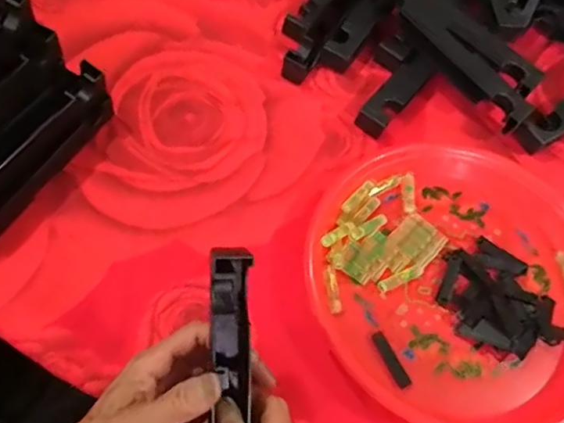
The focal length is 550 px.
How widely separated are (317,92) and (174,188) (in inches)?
7.21

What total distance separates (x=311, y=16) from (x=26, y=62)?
0.30m

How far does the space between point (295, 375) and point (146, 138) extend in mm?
257

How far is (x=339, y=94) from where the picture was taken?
1.906ft

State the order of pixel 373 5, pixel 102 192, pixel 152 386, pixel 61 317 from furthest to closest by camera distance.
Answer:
pixel 373 5 > pixel 102 192 > pixel 61 317 > pixel 152 386

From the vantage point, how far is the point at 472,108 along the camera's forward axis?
590mm

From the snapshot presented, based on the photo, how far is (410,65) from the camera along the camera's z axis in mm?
578

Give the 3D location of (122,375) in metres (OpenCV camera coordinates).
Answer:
(-0.100, 0.103, 0.337)

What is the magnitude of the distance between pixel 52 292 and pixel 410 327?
0.983 ft

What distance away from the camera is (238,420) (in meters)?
0.34

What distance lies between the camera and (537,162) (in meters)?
0.58

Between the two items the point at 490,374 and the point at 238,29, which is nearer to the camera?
the point at 490,374

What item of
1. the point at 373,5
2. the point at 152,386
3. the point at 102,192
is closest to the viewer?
the point at 152,386

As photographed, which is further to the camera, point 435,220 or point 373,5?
point 373,5

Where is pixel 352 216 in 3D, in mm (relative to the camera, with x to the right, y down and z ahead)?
(61, 5, 502)

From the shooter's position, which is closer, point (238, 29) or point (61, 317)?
point (61, 317)

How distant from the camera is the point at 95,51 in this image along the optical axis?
21.96 inches

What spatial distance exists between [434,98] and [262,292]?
0.28 meters

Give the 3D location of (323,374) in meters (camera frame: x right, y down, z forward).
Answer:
(0.031, 0.128, 0.439)

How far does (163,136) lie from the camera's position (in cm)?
52.5

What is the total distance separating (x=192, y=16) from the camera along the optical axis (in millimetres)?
605

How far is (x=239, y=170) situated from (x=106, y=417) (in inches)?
10.56

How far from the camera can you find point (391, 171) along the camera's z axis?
1.740ft
